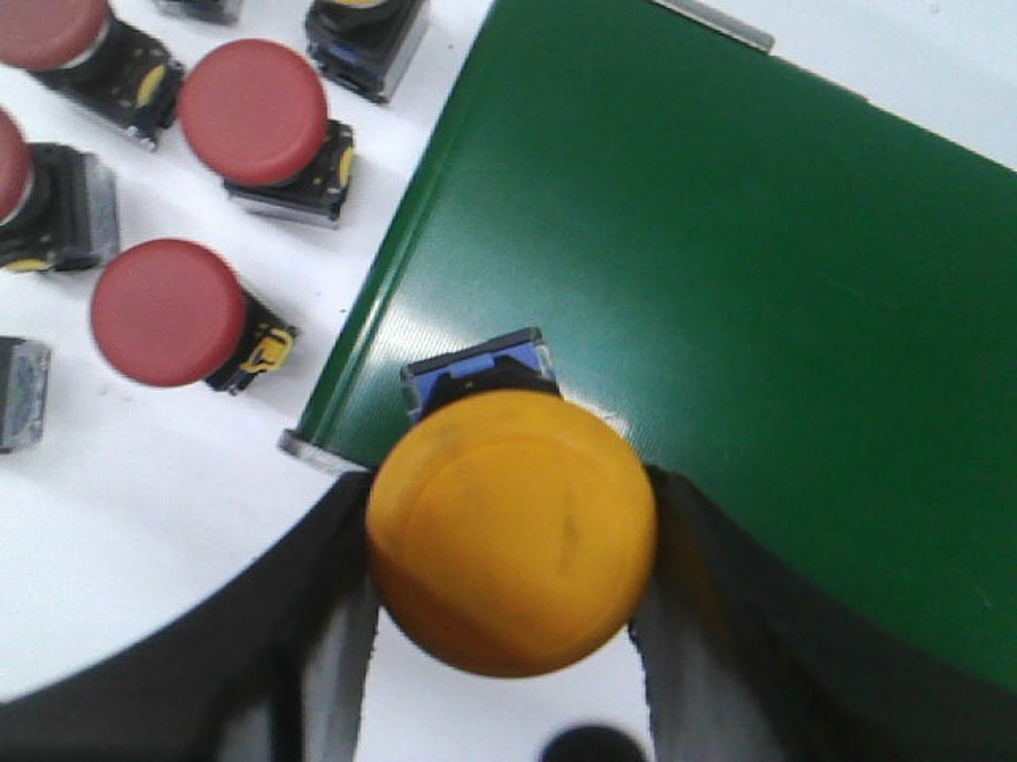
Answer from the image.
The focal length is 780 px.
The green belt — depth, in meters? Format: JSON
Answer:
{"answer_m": 0.220}
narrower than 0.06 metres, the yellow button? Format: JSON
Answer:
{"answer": true}
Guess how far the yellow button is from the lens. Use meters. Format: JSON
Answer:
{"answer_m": 0.101}
